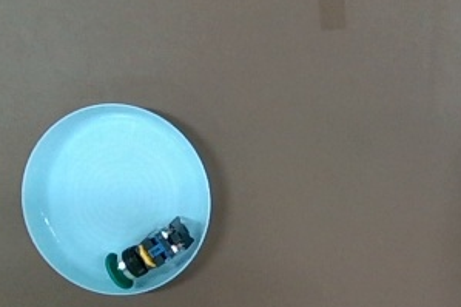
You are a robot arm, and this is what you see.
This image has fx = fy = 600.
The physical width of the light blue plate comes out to 18.3cm.
